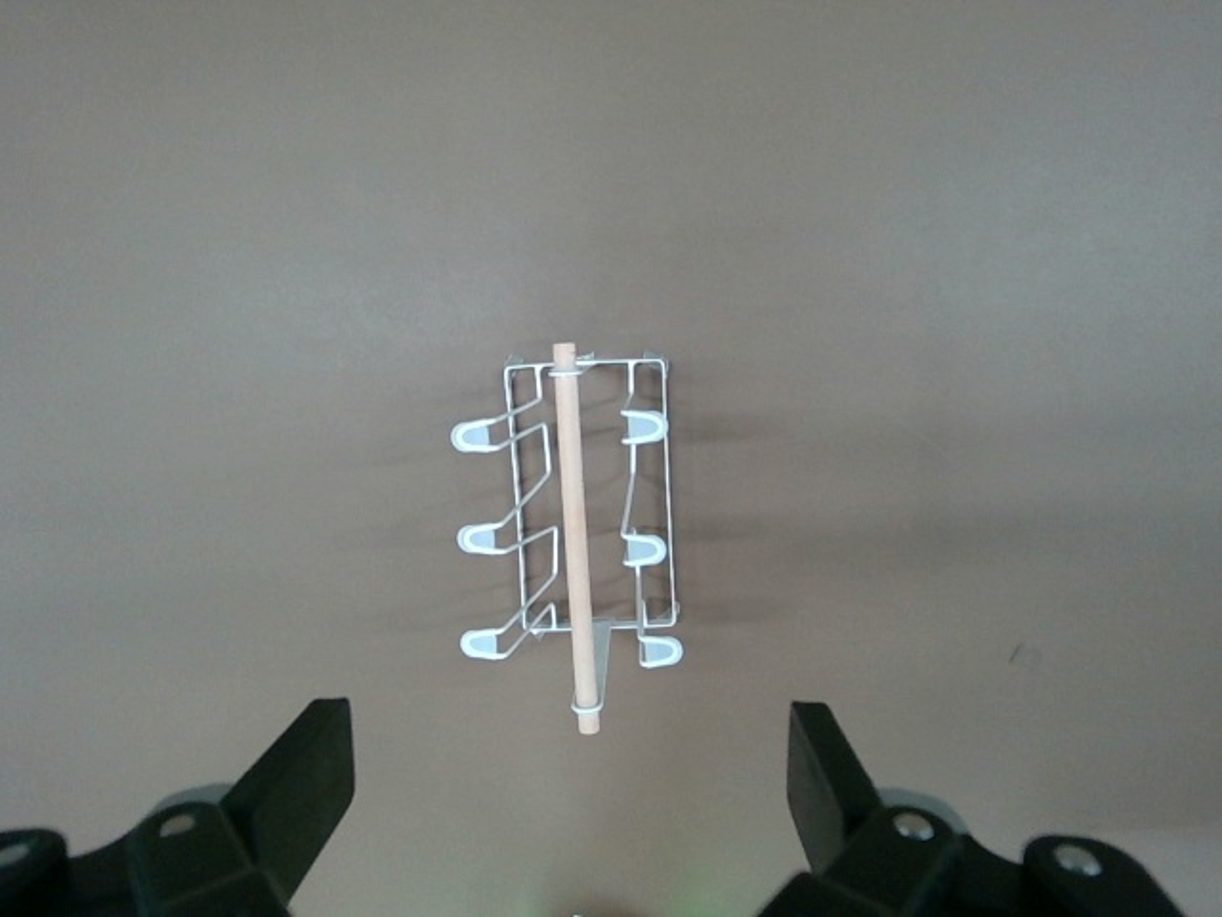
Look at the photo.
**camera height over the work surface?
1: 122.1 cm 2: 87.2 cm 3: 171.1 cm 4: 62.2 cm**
4: 62.2 cm

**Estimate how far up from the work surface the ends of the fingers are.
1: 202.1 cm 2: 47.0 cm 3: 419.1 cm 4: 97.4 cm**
2: 47.0 cm

